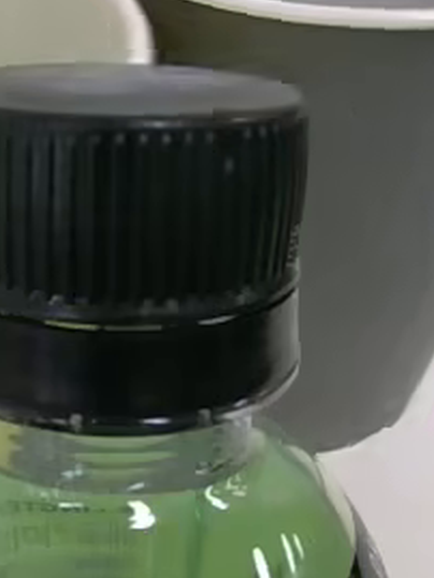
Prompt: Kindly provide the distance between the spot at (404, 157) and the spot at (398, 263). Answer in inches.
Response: 1.9 in.

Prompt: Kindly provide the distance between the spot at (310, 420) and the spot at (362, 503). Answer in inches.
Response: 2.1 in.

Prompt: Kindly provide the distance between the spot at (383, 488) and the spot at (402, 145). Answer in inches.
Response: 7.4 in.

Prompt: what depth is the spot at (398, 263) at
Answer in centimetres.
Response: 33.0 cm.

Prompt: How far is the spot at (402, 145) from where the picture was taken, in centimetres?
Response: 29.1 cm.

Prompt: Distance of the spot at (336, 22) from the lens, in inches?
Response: 10.0 in.

